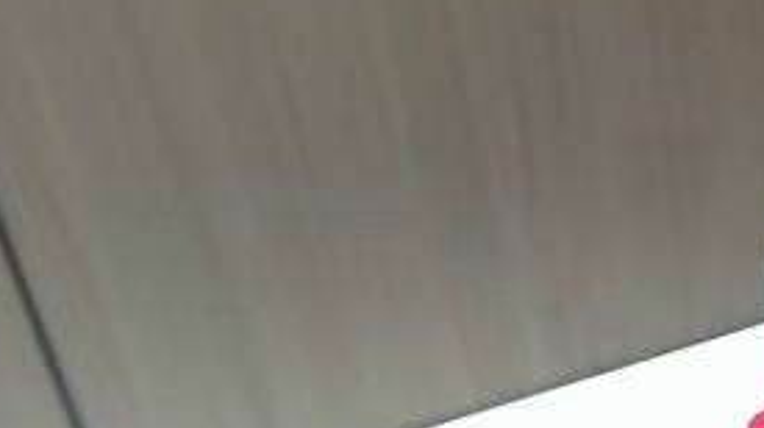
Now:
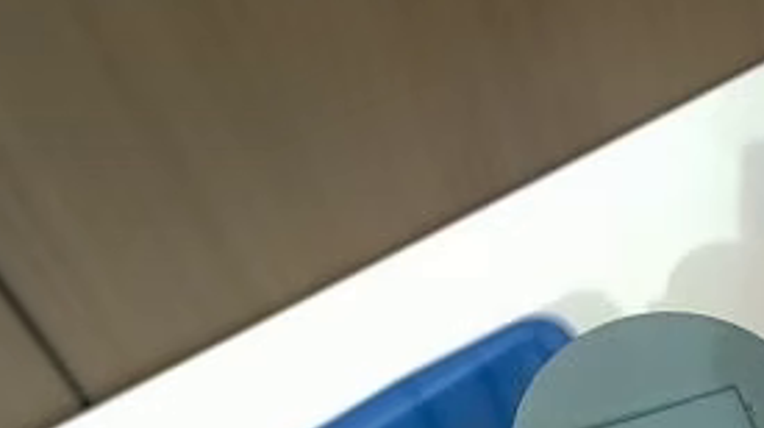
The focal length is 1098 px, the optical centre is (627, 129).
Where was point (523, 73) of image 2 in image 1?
[556, 287]
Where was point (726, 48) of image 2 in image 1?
[754, 294]
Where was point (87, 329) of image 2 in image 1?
out of view
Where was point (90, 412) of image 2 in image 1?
out of view
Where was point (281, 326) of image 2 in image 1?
out of view
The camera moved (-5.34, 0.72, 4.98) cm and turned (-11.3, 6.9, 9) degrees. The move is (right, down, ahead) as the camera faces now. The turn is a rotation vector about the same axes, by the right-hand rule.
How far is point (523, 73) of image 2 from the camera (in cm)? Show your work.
Match in image 1: (556, 287)
Lens distortion: small
With the camera's turn undone = (556, 287) rotated by (11.3, -6.9, -9) degrees = (432, 90)
Disparity in x = 432 - 523 = -91 px
Pixels from centre = 432 - 627 = -195 px
Depth = (focal length · move right - pixels from centre · move ahead) / disparity = (1098 · (-5.34) - (-195) · 4.98) / (-91) = (-5863.32 - (-971.1)) / (-91) = -4892.22 / (-91) = 53.8 cm
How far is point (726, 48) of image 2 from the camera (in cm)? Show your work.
Match in image 1: (754, 294)
Lens distortion: small
With the camera's turn undone = (754, 294) rotated by (11.3, -6.9, -9) degrees = (628, 65)
Disparity in x = 628 - 726 = -98 px
Pixels from centre = 628 - 627 = 1 px
Depth = (focal length · move right - pixels from centre · move ahead) / disparity = (1098 · (-5.34) - 1 · 4.98) / (-98) = (-5863.32 - 4.98) / (-98) = -5868.3 / (-98) = 59.9 cm
